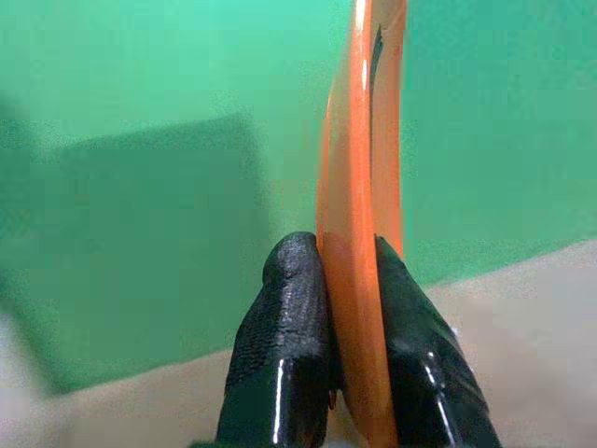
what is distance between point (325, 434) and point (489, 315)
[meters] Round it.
about 0.33 metres
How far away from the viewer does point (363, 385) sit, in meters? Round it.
about 0.06 metres
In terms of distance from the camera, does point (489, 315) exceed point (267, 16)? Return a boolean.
true
